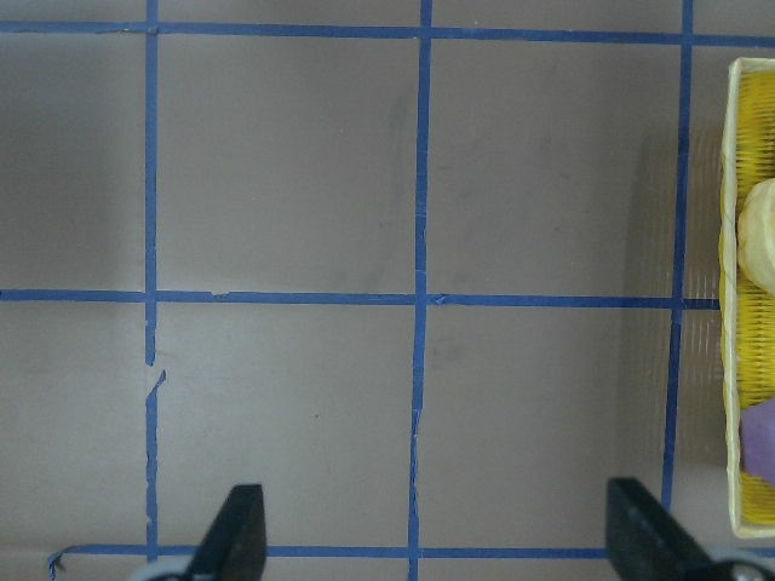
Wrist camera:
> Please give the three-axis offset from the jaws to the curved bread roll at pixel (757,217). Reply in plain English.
You'd move 29.1 cm to the right, 8.8 cm up and 32.0 cm forward.
